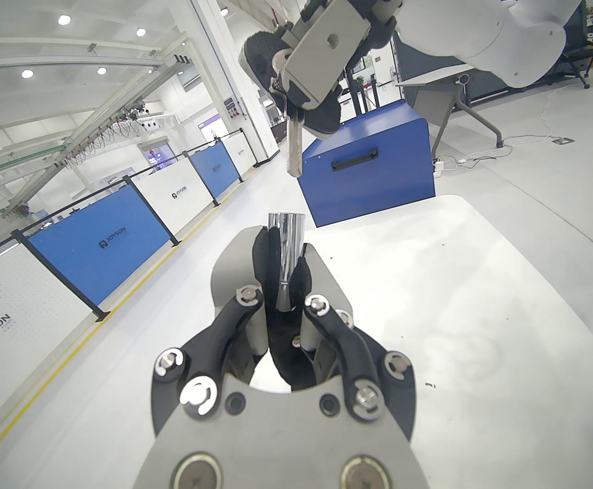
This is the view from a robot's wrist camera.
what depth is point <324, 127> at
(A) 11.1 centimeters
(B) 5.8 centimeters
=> A
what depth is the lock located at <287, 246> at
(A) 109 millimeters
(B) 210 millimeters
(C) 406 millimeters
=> A
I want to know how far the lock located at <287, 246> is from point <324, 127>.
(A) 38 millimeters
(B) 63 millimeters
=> B
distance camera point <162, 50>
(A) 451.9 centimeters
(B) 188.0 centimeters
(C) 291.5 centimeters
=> A
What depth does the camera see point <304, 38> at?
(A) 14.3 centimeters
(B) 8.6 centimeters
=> B
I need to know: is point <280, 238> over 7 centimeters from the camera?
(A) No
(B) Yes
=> B
